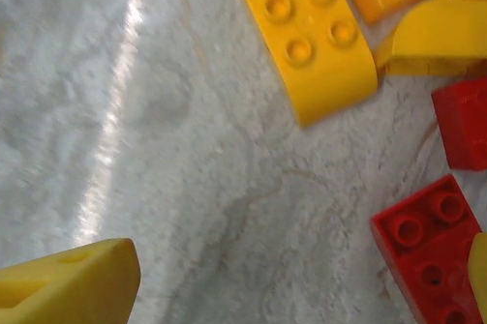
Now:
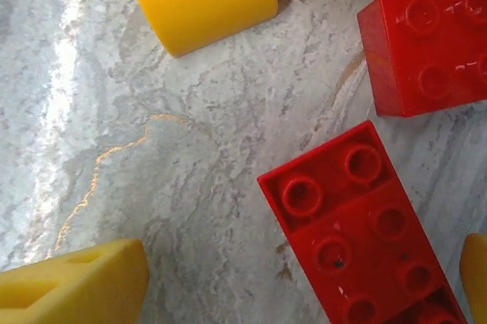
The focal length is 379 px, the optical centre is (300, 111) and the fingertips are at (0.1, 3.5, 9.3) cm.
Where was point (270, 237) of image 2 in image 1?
[372, 264]
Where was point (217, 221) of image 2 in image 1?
[333, 252]
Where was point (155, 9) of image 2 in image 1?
[298, 99]
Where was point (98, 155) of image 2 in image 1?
[247, 202]
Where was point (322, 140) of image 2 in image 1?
[409, 188]
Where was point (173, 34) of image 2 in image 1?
[306, 114]
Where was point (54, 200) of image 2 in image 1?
[216, 235]
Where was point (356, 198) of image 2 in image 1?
[445, 233]
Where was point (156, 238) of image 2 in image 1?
[288, 265]
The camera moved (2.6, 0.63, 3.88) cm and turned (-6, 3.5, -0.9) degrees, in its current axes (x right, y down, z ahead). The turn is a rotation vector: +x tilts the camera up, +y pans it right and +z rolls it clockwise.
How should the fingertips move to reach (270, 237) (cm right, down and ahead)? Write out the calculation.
In image 1: (372, 264)
Lens distortion: small
Corrected for the turn = (372, 264) rotated by (6, -3.5, 0.9) degrees = (344, 219)
Shift in x = 344 - 270 = 74 px
Pixels from centre = 344 - 300 = 44 px
Depth = (focal length · move right - pixels from centre · move ahead) / shift = (379 · 2.6 - 44 · 3.88) / 74 = (985.4 - 170.72) / 74 = 814.68 / 74 = 11.0 cm
Right of the camera = (x - centre x) · depth / focal length = (270 - 300) · 11.0 / 379 = -0.9 cm
Down from the camera = (y - centre y) · depth / focal length = (237 - 111) · 11.0 / 379 = 3.7 cm
Offset = (right, down, depth) - fingertips = (-0.9, 3.7, 11.0) - (0.1, 3.5, 9.3) = (-1.0, 0.2, 1.7) cm
If I closed now, would that point be between the fingertips? maybe
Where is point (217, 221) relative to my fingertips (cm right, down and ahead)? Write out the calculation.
In image 1: (333, 252)
Lens distortion: small
Corrected for the turn = (333, 252) rotated by (6, -3.5, 0.9) degrees = (307, 208)
Shift in x = 307 - 217 = 90 px
Pixels from centre = 307 - 300 = 7 px
Depth = (focal length · move right - pixels from centre · move ahead) / shift = (379 · 2.6 - 7 · 3.88) / 90 = (985.4 - 27.16) / 90 = 958.24 / 90 = 10.6 cm
Right of the camera = (x - centre x) · depth / focal length = (217 - 300) · 10.6 / 379 = -2.3 cm
Down from the camera = (y - centre y) · depth / focal length = (221 - 111) · 10.6 / 379 = 3.1 cm
Offset = (right, down, depth) - fingertips = (-2.3, 3.1, 10.6) - (0.1, 3.5, 9.3) = (-2.4, -0.4, 1.3) cm
If I closed now, would that point be between the fingertips? maybe
